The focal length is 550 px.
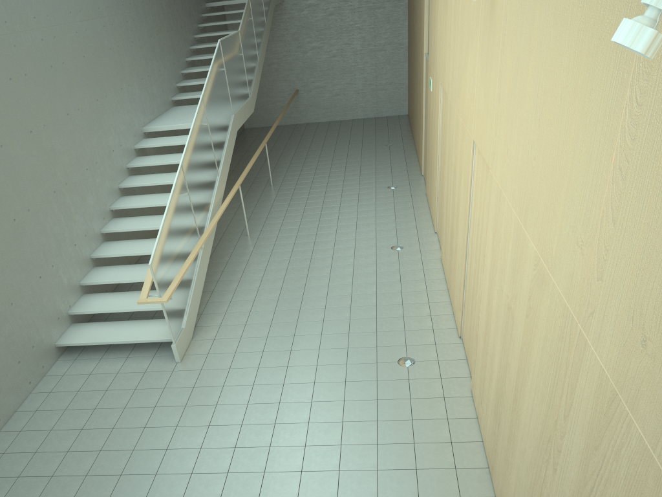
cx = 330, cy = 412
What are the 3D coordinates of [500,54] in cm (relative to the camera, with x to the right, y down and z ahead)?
(112, -238, 365)

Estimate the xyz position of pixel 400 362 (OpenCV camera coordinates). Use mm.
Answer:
(740, -543, 5850)

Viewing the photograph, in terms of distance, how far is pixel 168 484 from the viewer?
4709 mm

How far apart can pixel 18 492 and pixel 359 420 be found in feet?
10.1

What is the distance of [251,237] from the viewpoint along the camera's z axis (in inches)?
357

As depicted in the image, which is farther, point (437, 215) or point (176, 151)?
point (176, 151)

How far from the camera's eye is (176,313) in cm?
619

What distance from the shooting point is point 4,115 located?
5729mm

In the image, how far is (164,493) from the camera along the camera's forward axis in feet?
15.2

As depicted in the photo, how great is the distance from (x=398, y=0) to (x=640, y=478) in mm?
16085

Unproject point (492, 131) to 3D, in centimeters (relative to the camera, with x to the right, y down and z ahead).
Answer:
(117, -204, 398)

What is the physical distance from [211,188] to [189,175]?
88 centimetres

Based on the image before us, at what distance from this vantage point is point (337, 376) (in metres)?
5.73

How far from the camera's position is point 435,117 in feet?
26.1

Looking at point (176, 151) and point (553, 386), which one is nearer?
point (553, 386)

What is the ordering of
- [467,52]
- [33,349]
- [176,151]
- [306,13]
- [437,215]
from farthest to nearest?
[306,13] → [176,151] → [437,215] → [33,349] → [467,52]

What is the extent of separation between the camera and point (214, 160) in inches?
308

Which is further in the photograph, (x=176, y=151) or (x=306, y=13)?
(x=306, y=13)

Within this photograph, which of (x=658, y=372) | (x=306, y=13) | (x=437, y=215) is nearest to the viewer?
(x=658, y=372)

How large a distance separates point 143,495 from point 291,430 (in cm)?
142

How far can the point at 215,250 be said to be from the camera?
8.79 metres

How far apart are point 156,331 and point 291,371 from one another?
1809 mm

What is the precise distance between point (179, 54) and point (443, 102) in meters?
6.50
